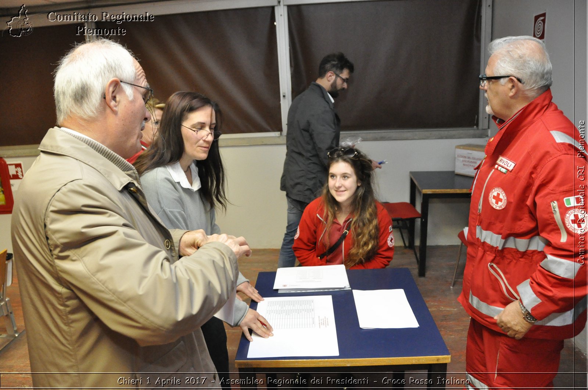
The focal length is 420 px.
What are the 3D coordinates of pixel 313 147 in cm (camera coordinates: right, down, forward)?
(15, -37, 331)

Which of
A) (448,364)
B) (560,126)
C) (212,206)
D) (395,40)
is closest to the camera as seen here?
(560,126)

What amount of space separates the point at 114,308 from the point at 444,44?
13.1ft

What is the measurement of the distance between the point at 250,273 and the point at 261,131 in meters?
1.45

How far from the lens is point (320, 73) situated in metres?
3.44

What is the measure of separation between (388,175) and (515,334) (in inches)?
114

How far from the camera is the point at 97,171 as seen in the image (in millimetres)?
905

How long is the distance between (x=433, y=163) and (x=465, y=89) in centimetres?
77

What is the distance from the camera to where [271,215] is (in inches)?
176

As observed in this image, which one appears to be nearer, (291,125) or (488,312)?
(488,312)

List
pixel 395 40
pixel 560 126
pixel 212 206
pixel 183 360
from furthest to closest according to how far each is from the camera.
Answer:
pixel 395 40
pixel 212 206
pixel 560 126
pixel 183 360

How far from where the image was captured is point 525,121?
1509 millimetres

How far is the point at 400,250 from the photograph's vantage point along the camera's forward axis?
168 inches

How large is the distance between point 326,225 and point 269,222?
2.21 meters

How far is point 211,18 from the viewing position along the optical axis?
4055 mm

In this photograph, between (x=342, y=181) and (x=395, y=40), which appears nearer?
(x=342, y=181)

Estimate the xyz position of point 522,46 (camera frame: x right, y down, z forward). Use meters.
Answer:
(0.82, -0.54, 1.52)

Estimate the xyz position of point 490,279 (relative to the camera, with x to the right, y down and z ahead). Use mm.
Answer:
(748, 324, 1607)

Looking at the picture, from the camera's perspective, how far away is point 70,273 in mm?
812

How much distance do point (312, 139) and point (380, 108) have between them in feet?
4.03

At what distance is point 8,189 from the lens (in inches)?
178

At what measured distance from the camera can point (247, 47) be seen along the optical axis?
4109 mm

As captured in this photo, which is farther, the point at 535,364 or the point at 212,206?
the point at 212,206
